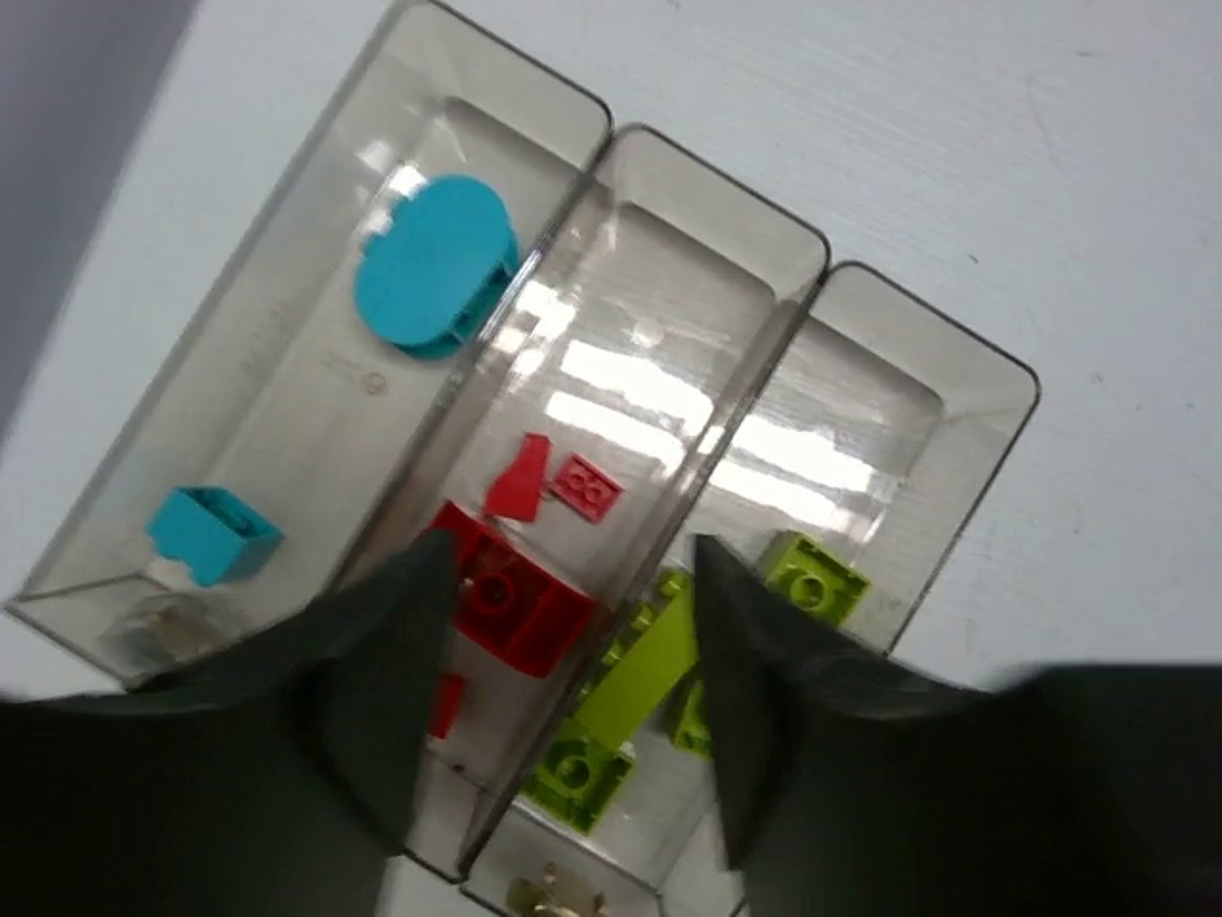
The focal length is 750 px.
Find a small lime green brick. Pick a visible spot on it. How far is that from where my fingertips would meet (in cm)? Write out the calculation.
Where the fingertips would meet: pixel (569, 550), depth ~ 14.9 cm
Small lime green brick: pixel (825, 587), depth ~ 26.7 cm
Ahead = object depth - fingertip depth = 26.7 - 14.9 = 11.8 cm
Right of the fingertips ~ 8.7 cm
Down from the fingertips ~ 2.7 cm
Straight-line distance = sqrt(ahead**2 + right**2 + down**2) = sqrt(11.8**2 + 8.7**2 + 2.7**2) = 14.9 cm
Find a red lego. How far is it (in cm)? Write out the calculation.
Pixel: (520, 612)
Edges: (466, 634), (522, 554)
Size in pixels = sqrt((522 - 466)**2 + (634 - 554)**2) = 98 px
True size ~ 3.2 cm
Distance = focal length * true size / size in pixels = 750 * 3.2 / 98 = 24.5 cm
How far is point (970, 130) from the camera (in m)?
0.30
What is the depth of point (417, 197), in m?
0.26
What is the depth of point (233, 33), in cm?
29.4
